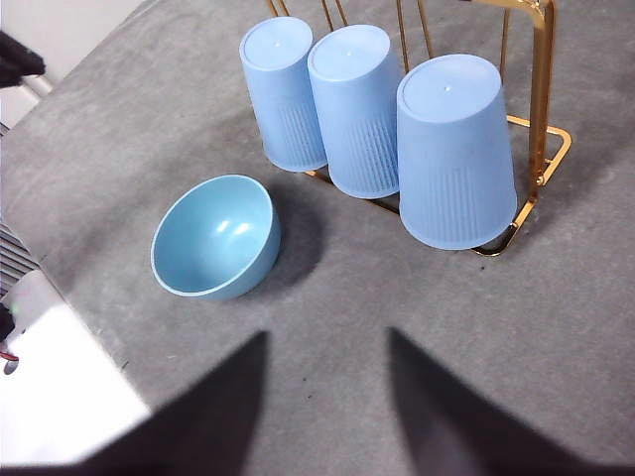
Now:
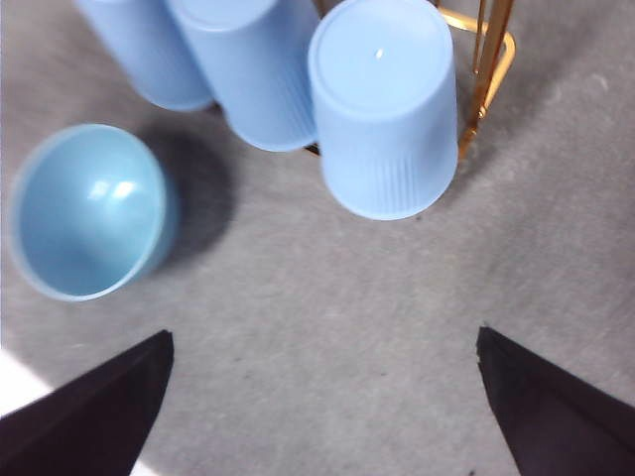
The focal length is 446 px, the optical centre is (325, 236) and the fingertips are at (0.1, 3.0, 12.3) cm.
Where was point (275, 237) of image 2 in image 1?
[353, 277]
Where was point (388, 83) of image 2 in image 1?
[452, 103]
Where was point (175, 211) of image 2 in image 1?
[276, 243]
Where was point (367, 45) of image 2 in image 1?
[440, 83]
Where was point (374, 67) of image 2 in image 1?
[443, 96]
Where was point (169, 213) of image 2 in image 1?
[272, 237]
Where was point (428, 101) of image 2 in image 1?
[482, 112]
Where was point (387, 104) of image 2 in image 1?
[450, 114]
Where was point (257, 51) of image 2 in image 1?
[361, 99]
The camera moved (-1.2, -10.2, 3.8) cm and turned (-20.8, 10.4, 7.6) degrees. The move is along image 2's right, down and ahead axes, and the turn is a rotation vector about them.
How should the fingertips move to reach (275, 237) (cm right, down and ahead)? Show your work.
In image 1: (353, 277)
Lens distortion: small
Corrected for the turn = (353, 277) rotated by (20.8, -10.4, -7.6) degrees = (265, 113)
Parallax in y = 113 - 237 = -124 px
Pixels from centre = 113 - 236 = -123 px
Depth = (focal length · move down - pixels from centre · move ahead) / parallax = (446 · (-10.2) - (-123) · 3.8) / (-124) = (-4549.2 - (-467.4)) / (-124) = -4081.8 / (-124) = 32.9 cm
Right of the camera = (x - centre x) · depth / focal length = (275 - 325) · 32.9 / 446 = -3.7 cm
Down from the camera = (y - centre y) · depth / focal length = (237 - 236) · 32.9 / 446 = 0.1 cm
Offset = (right, down, depth) - fingertips = (-3.7, 0.1, 32.9) - (0.1, 3.0, 12.3) = (-3.8, -2.9, 20.6) cm
Would the fingertips close on that exact spot? no
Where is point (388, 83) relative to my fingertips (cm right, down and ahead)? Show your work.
In image 1: (452, 103)
Lens distortion: small
Corrected for the turn = (452, 103) rotated by (20.8, -10.4, -7.6) degrees = (351, -110)
Parallax in y = -110 - 83 = -193 px
Pixels from centre = -110 - 236 = -346 px
Depth = (focal length · move down - pixels from centre · move ahead) / parallax = (446 · (-10.2) - (-346) · 3.8) / (-193) = (-4549.2 - (-1314.8)) / (-193) = -3234.4 / (-193) = 16.8 cm
Right of the camera = (x - centre x) · depth / focal length = (388 - 325) · 16.8 / 446 = 2.4 cm
Down from the camera = (y - centre y) · depth / focal length = (83 - 236) · 16.8 / 446 = -5.8 cm
Offset = (right, down, depth) - fingertips = (2.4, -5.8, 16.8) - (0.1, 3.0, 12.3) = (2.3, -8.8, 4.5) cm
Would the fingertips close on that exact spot? no
